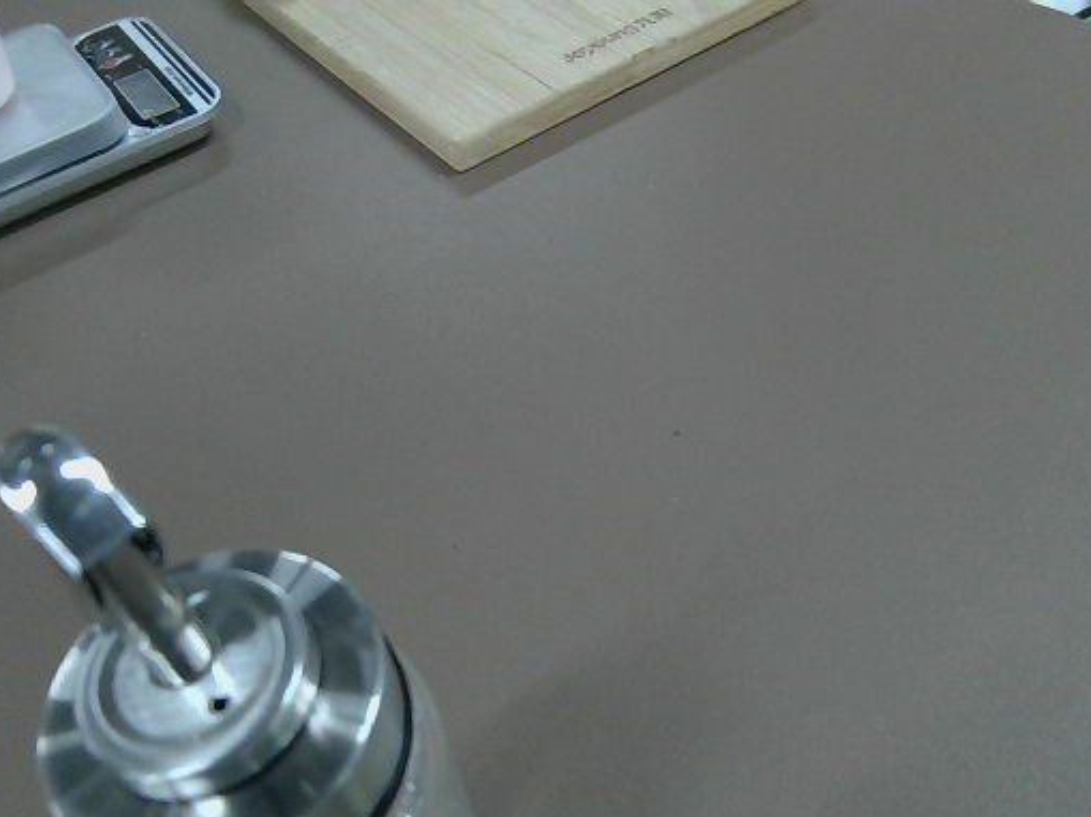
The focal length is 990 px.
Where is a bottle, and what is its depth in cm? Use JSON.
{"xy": [249, 777], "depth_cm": 13.1}
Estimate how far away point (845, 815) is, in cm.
28.2
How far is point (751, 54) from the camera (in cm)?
53.0
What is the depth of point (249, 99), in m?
0.572
